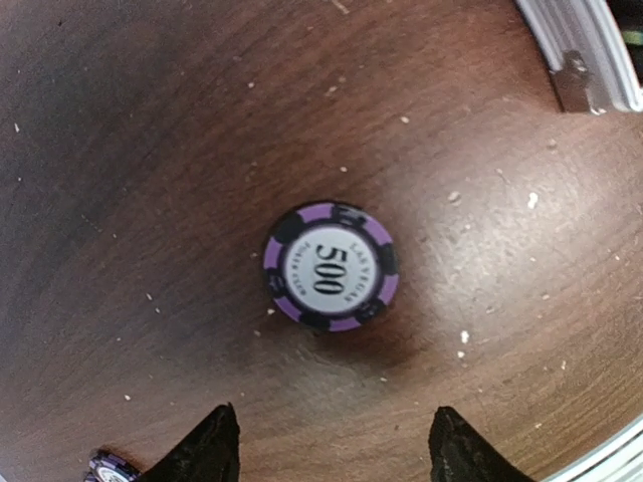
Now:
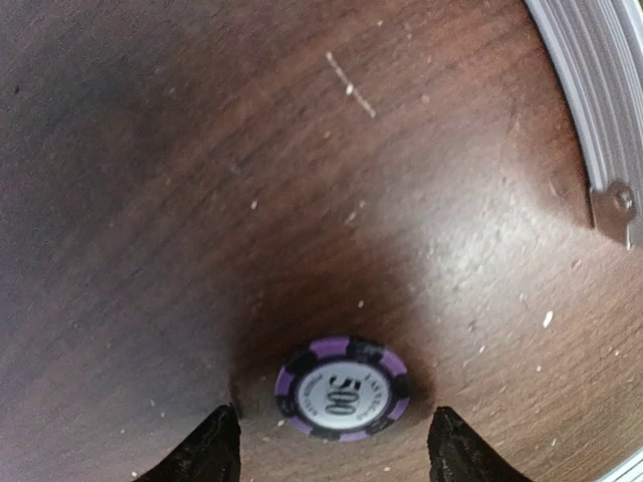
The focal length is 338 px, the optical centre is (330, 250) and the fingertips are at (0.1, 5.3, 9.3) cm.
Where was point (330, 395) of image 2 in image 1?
[317, 268]
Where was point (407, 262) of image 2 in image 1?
[384, 129]
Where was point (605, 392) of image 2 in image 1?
[612, 306]
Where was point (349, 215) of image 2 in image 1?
[330, 88]
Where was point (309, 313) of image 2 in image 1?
[297, 179]
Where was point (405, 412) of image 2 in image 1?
[396, 297]
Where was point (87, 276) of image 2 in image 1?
[104, 166]
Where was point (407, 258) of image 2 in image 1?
[384, 125]
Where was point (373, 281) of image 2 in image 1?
[354, 146]
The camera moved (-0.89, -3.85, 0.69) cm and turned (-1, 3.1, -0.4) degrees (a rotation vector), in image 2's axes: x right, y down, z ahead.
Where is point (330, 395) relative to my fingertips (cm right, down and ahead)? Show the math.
In image 1: (317, 268)
Lens distortion: small
Corrected for the turn = (317, 268) rotated by (1, -3.1, 0.4) degrees = (299, 262)
Shift in y = 262 − 395 = -133 px
Pixels from centre = 262 − 250 = 12 px
Depth = (focal length × move down − pixels from centre × move ahead) ÷ shift = (338 × (-3.85) − 12 × 0.69) ÷ (-133) = (-1301.3 − 8.28) ÷ (-133) = -1309.58 ÷ (-133) = 9.8 cm
Right of the camera ≈ 0.0 cm
Down from the camera ≈ 4.5 cm
Offset = (right, down, depth) − fingertips = (0.0, 4.5, 9.8) − (0.1, 5.3, 9.3) = (-0.1, -0.8, 0.5) cm
Between the fingers? maybe
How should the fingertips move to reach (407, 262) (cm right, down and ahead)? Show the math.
In image 1: (384, 129)
Lens distortion: small
Corrected for the turn = (384, 129) rotated by (1, -3.1, 0.4) degrees = (367, 124)
Shift in y = 124 − 262 = -138 px
Pixels from centre = 124 − 250 = -126 px
Depth = (focal length × move down − pixels from centre × move ahead) ÷ shift = (338 × (-3.85) − (-126) × 0.69) ÷ (-138) = (-1301.3 − (-86.94)) ÷ (-138) = -1214.36 ÷ (-138) = 8.8 cm
Right of the camera = (x − centre x) × depth ÷ focal length = (407 − 330) × 8.8 ÷ 338 = 2.0 cm
Down from the camera = (y − centre y) × depth ÷ focal length = (262 − 250) × 8.8 ÷ 338 = 0.3 cm
Offset = (right, down, depth) − fingertips = (2.0, 0.3, 8.8) − (0.1, 5.3, 9.3) = (1.9, -5.0, -0.5) cm
Between the fingers? no
